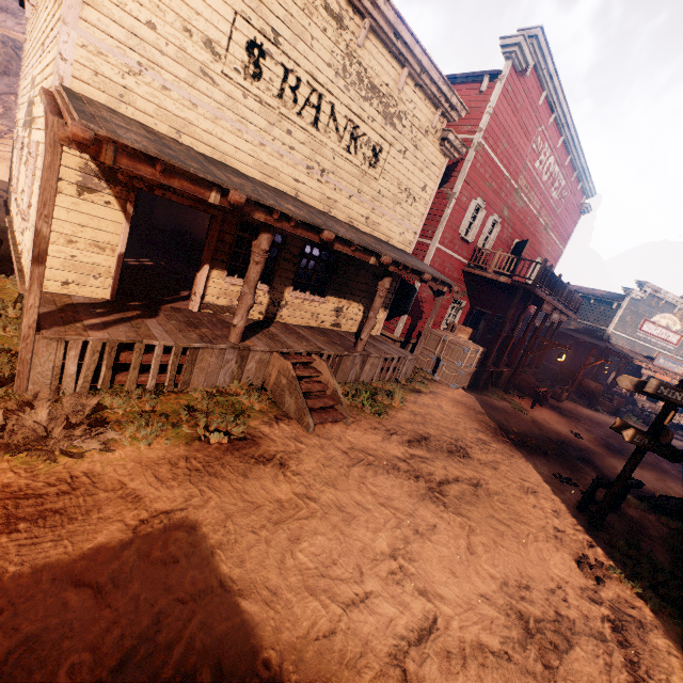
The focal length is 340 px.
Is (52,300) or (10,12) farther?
(10,12)

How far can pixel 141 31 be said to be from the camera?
18.0 ft

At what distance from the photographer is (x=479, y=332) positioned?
20.1 meters

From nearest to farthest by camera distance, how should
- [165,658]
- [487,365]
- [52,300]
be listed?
[165,658]
[52,300]
[487,365]

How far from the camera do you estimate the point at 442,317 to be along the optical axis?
1634cm

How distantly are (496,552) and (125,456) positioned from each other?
18.3ft

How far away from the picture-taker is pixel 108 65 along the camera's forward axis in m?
5.38

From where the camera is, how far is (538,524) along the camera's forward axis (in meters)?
6.44

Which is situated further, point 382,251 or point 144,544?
point 382,251

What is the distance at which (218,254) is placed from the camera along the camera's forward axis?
7.78m

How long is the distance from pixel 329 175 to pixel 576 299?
17774mm

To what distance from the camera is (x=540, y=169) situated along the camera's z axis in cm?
1681

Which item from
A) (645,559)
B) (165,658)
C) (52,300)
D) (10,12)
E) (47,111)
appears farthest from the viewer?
(10,12)

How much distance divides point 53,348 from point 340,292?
751 cm

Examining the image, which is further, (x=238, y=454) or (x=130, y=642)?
(x=238, y=454)

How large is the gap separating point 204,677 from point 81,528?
185 centimetres

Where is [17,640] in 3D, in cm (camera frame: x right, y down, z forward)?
(-236, 218, 249)

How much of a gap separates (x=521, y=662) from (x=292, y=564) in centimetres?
268

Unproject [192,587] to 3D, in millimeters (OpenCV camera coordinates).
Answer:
(-1418, 2342, 3252)

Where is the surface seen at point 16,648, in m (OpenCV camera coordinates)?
(-2.34, 2.21, 2.46)

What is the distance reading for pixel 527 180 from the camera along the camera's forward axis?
16.4m

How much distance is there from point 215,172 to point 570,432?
15.2 m

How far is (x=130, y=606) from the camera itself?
2.93 meters
